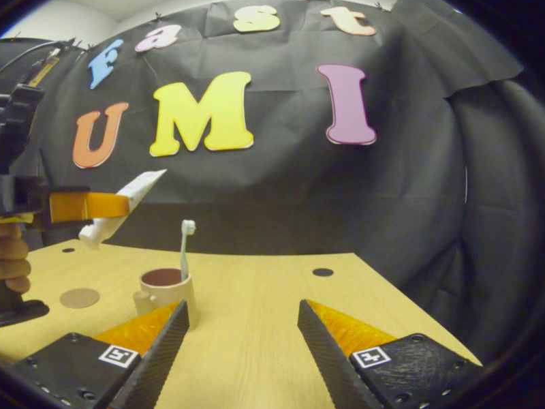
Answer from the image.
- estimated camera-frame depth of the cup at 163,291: 232 millimetres
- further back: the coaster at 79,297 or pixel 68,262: Pixel 68,262
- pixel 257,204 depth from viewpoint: 629 millimetres
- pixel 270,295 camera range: 398 millimetres
